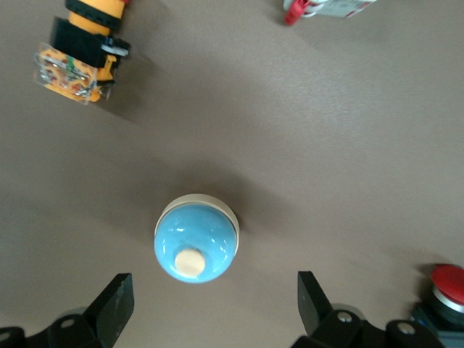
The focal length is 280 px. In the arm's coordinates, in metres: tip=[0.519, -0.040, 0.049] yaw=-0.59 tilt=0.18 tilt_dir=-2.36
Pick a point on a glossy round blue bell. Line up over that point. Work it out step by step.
Glossy round blue bell: at (197, 226)
Going straight down, the gripper lands at: (217, 257)
Error right in the image: about -0.013 m
Error up in the image: about 0.020 m
Image right, in the arm's axes = (cos(yaw), sin(yaw)) = (cos(-0.59), sin(-0.59)) = (0.831, -0.556)
Image up, in the arm's axes = (-sin(yaw), cos(yaw)) = (0.556, 0.831)
Move = error right * image right + error up * image up = -0.013 * (0.831, -0.556) + 0.020 * (0.556, 0.831) = (0.000, 0.024) m
Goal = tip + move = (0.519, -0.040) + (0.000, 0.024) = (0.519, -0.016) m
Distance to move = sqrt(0.000^2 + 0.024^2) = 0.024 m
Lined up before the move (within 0.02 m)? 0.024 >= 0.02, so no
